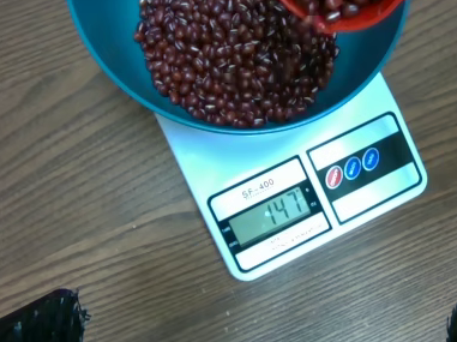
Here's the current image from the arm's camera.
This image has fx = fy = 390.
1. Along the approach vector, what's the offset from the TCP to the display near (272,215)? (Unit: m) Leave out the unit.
0.152
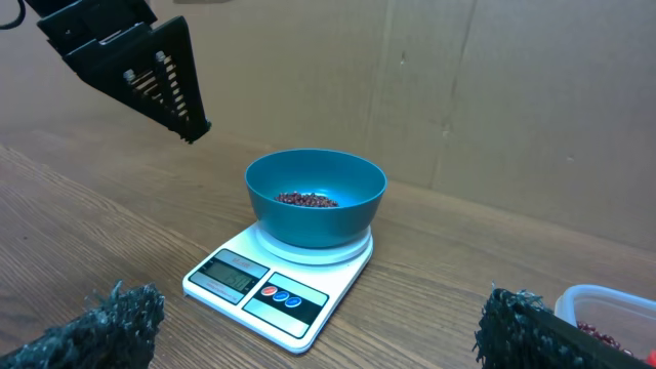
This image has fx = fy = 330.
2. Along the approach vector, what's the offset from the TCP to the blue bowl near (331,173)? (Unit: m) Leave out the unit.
0.365
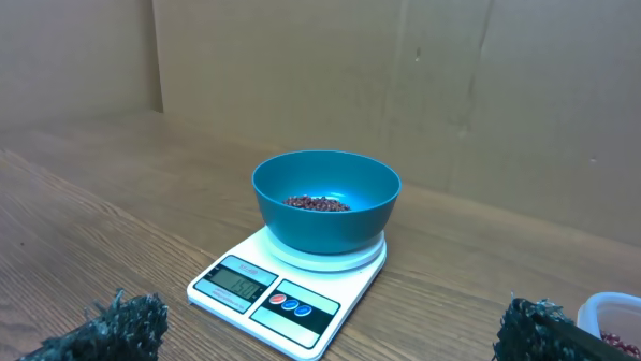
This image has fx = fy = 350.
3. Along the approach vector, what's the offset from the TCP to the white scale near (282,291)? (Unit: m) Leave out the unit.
0.196
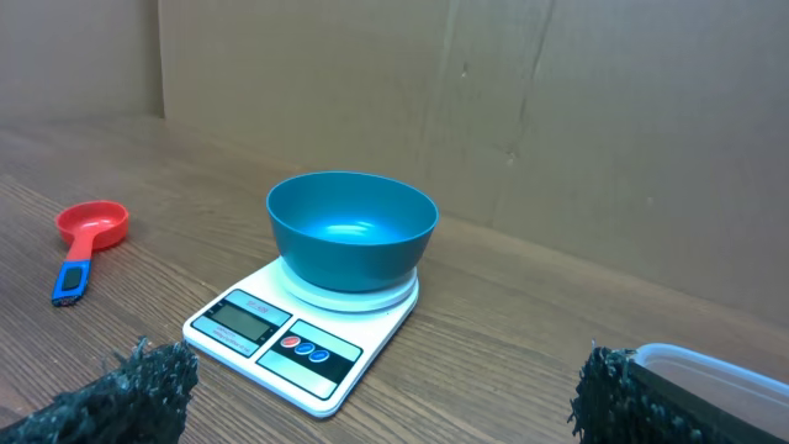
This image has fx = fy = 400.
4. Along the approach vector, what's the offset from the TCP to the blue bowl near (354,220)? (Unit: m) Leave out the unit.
0.358
